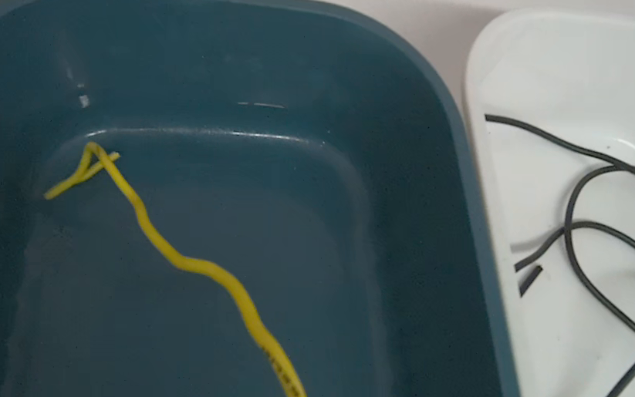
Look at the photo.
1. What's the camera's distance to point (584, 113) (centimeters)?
I'd say 29.1 centimeters.
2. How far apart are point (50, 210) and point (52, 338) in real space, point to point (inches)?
approx 1.9 inches
